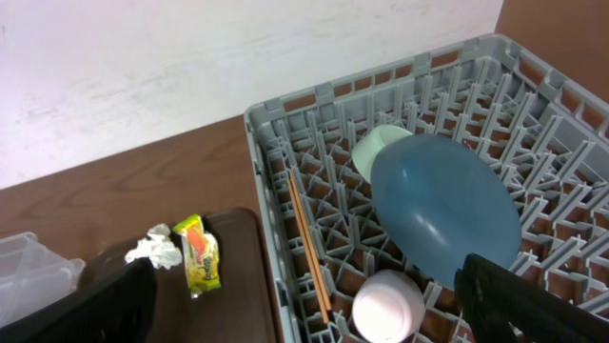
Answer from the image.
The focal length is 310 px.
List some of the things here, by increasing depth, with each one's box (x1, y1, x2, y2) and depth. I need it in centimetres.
white cup: [352, 271, 425, 343]; 29.9 cm
dark brown tray: [80, 209, 277, 343]; 42.5 cm
white cup: [352, 125, 412, 183]; 42.9 cm
clear plastic container: [0, 232, 85, 327]; 43.0 cm
wooden chopstick: [288, 171, 330, 324]; 43.3 cm
crumpled white paper: [125, 224, 182, 270]; 47.6 cm
gray plastic dish rack: [245, 34, 609, 342]; 47.7 cm
yellow snack packet: [173, 214, 221, 298]; 48.4 cm

